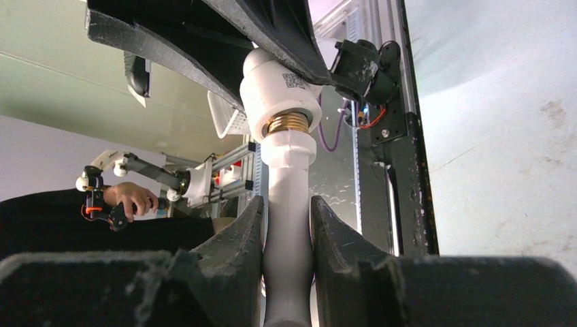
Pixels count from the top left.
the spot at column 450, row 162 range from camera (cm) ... 44.1
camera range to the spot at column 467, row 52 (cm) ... 45.8
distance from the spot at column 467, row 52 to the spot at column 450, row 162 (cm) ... 17.8
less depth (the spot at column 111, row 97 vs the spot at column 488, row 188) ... spot at column 488, row 188
